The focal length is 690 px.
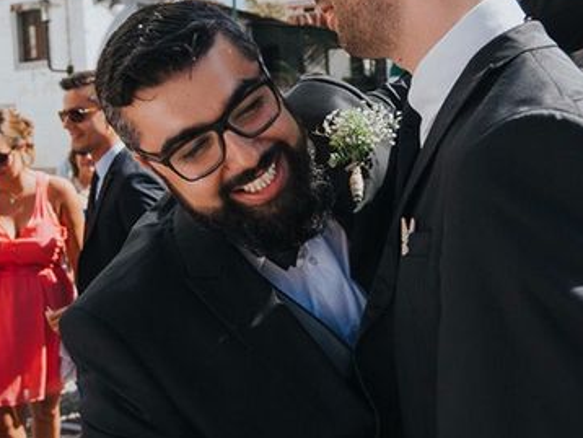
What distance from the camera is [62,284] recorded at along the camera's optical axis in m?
4.18

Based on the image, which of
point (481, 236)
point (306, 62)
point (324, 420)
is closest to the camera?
point (481, 236)

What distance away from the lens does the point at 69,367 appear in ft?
13.1

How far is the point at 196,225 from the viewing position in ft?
5.26

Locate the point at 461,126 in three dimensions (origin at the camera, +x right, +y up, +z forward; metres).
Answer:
(0.28, 0.15, 1.14)

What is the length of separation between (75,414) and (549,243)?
526 cm

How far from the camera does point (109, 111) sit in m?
1.73

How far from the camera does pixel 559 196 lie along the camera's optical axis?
956 mm

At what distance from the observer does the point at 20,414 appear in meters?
3.84

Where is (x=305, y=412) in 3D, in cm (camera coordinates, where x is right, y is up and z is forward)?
(3, -40, 145)

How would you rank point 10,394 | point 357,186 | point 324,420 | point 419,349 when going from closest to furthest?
point 419,349
point 324,420
point 357,186
point 10,394

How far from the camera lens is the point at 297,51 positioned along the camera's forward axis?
29660 millimetres

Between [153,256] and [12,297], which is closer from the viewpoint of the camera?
[153,256]

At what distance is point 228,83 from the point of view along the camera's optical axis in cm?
168

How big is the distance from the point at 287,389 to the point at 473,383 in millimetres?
543

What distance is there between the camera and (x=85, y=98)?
13.3 feet

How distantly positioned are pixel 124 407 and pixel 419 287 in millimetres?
669

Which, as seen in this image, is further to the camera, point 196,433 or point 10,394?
point 10,394

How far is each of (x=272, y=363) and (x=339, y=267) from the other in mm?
444

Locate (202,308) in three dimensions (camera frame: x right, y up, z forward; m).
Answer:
(-0.19, -0.19, 1.49)

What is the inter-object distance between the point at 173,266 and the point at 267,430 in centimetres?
40

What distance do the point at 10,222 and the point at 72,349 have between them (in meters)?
2.90

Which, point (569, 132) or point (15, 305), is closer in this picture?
point (569, 132)
